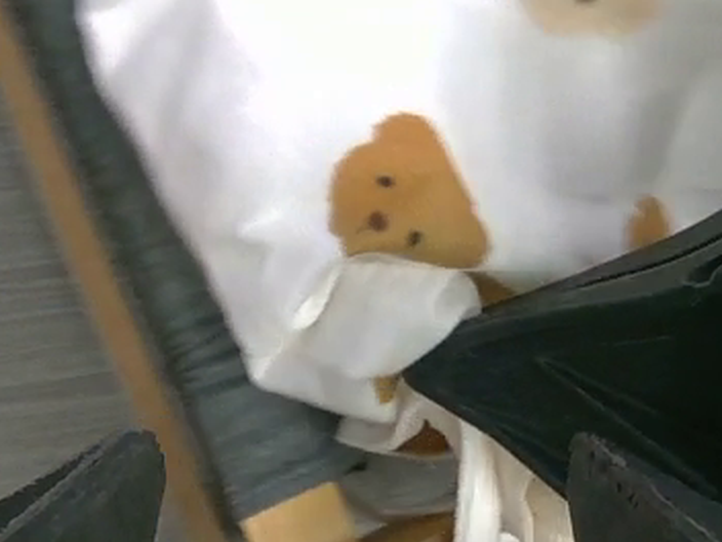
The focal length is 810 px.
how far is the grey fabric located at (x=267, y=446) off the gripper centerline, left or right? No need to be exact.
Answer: 3 centimeters to the left, roughly.
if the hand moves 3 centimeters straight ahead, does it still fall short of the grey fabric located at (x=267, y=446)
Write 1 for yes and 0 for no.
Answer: 1
